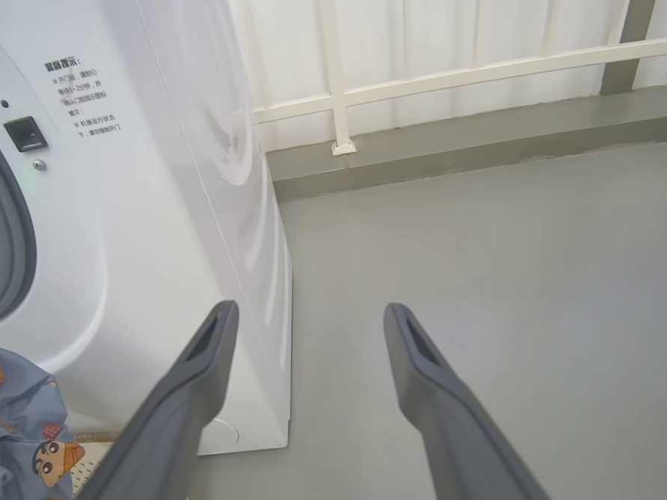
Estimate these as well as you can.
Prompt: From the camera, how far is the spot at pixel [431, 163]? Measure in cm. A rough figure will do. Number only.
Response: 103

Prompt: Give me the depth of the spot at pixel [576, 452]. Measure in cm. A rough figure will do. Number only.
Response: 44

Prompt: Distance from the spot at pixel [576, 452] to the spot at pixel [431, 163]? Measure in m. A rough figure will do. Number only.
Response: 0.75

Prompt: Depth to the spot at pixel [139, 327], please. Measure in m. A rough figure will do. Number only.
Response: 0.32

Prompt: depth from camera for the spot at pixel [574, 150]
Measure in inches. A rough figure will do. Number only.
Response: 41

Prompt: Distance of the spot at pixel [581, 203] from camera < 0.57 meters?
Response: No.

